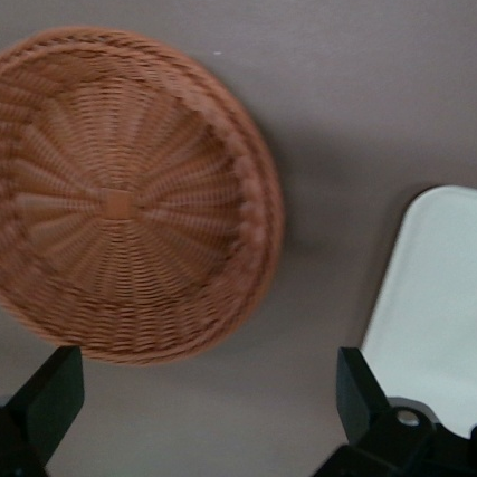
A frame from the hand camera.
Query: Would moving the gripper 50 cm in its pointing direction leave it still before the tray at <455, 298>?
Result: no
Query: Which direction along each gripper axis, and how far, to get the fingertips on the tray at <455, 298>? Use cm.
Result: 20.9 cm right, then 6.5 cm down, then 22.9 cm forward
